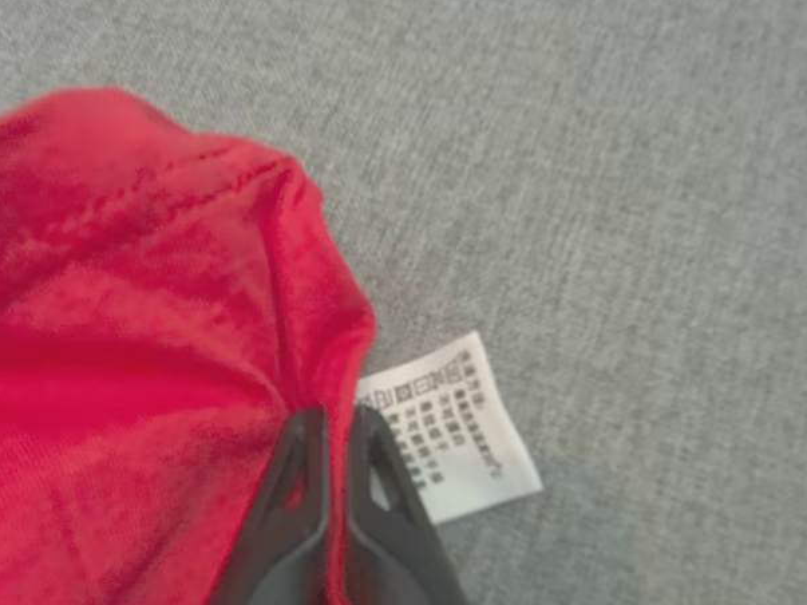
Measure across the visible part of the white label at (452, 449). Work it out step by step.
Physical size ≈ 2.5 cm
Endpoints: (414, 360), (479, 509)
Apparent size = √((479 - 414)² + (509 - 360)²) = 163 px
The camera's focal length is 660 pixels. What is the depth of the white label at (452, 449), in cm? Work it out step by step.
Depth = focal length × physical size / apparent size = 660 × 2.5 / 163 = 10.1 cm
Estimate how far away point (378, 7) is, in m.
0.123
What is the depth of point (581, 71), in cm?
11.8
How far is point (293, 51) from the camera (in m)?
0.121
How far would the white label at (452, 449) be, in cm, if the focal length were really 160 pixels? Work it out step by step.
Depth = focal length × physical size / apparent size = 160 × 2.5 / 163 = 2.5 cm
